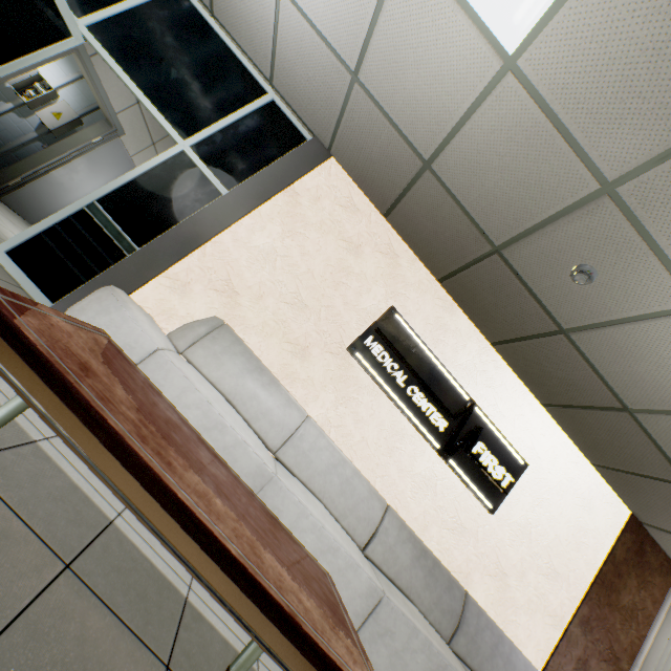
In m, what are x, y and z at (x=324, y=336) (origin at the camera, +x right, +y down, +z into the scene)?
(-0.12, 0.01, 3.59)

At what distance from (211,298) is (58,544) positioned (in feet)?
8.02

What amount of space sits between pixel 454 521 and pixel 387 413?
4.55 feet

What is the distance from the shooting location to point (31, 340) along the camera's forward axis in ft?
2.65

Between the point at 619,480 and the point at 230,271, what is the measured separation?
511cm

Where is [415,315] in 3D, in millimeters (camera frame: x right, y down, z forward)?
(936, -239, 3914)

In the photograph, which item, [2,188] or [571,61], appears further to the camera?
[2,188]

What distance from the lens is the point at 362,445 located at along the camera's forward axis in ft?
11.5

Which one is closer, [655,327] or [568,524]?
[655,327]

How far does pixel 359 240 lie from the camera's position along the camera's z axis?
3871 millimetres

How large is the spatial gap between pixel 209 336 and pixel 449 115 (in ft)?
8.80

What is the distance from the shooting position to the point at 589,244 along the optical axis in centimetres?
246

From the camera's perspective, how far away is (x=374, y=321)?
12.3 feet

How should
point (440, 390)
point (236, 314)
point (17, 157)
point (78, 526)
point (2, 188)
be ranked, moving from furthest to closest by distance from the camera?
point (17, 157) > point (2, 188) > point (440, 390) > point (236, 314) > point (78, 526)

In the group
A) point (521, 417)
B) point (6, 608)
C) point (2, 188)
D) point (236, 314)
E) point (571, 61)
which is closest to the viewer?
point (6, 608)

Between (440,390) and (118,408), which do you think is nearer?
(118,408)

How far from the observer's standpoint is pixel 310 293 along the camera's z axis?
11.9 ft

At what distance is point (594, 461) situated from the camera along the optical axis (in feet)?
13.5

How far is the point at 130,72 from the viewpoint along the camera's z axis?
356 cm

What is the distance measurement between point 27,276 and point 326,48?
133 inches

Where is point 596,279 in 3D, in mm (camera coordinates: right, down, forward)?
(2016, -434, 2596)

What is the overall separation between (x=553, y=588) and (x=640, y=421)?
220 cm

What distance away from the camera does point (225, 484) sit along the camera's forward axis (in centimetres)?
128
